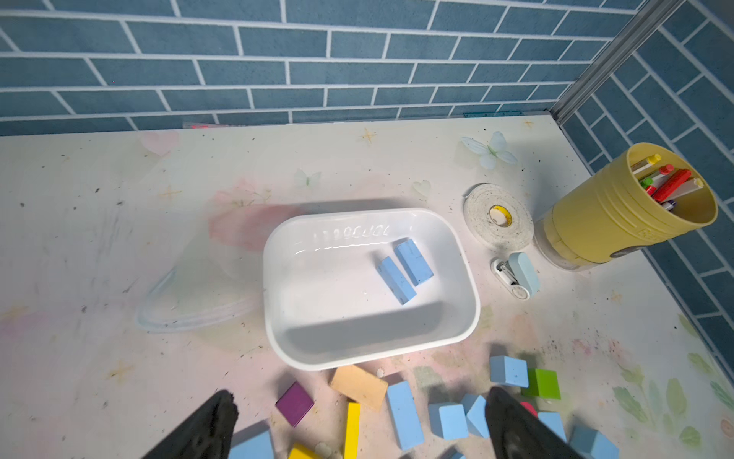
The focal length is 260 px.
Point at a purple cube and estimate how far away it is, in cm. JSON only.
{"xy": [294, 404], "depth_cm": 26.6}
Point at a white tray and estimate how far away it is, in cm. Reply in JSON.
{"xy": [337, 321], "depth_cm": 33.2}
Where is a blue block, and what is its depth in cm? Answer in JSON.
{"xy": [393, 278], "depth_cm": 34.3}
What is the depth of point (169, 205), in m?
0.359
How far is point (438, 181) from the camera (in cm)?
46.0
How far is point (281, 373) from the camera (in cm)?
30.0
